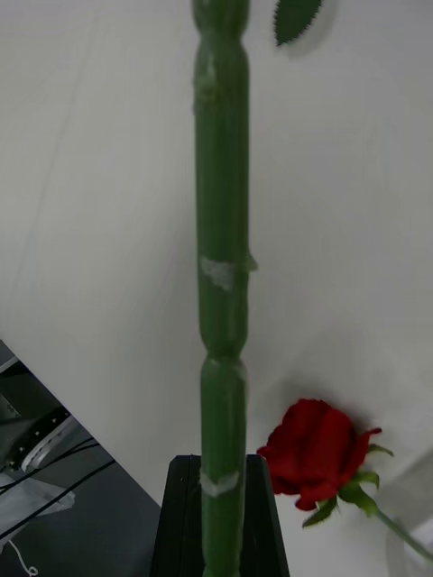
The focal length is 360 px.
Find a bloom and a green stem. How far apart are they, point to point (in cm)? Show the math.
Bloom: pixel (313, 452), depth ≈ 23.4 cm
Green stem: pixel (385, 519), depth ≈ 24.8 cm
Gap in the image plane ≈ 7.8 cm
Depth gap = 24.8 − 23.4 = 1.4 cm
Total distance = √(gap in the image plane² + depth gap²) = √(7.8² + 1.4²) = 7.9 cm
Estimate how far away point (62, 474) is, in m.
1.75
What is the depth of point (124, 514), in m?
1.61
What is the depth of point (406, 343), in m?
0.25
